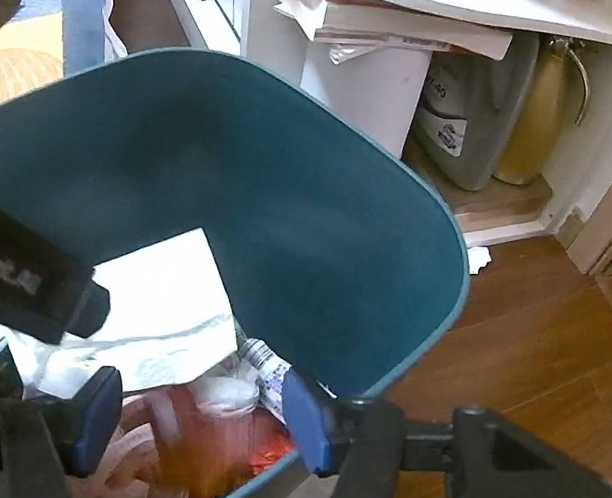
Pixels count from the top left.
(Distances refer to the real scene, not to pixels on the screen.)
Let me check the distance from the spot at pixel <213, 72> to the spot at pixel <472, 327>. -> 24.0 inches
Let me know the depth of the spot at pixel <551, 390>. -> 28.2 inches
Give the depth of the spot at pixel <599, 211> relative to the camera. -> 32.2 inches
